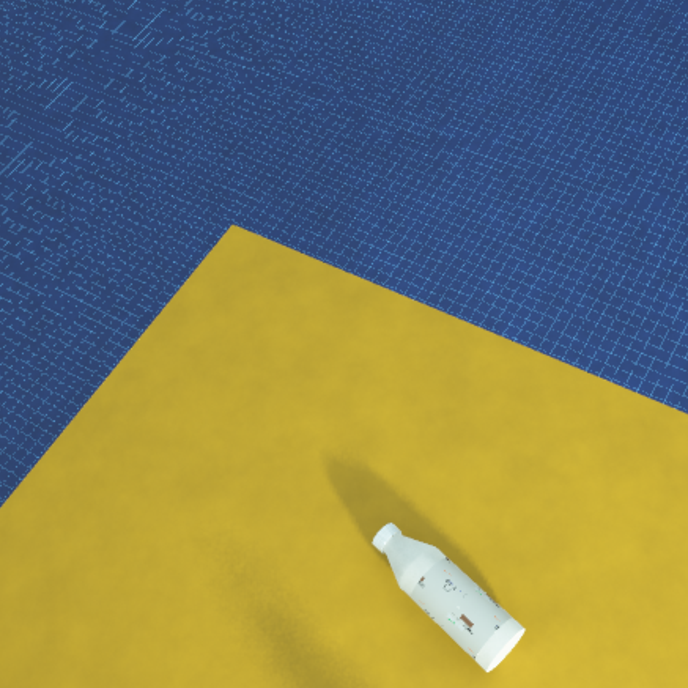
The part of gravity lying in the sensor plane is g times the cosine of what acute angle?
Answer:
56 deg
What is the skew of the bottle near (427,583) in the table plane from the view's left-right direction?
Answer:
47 deg
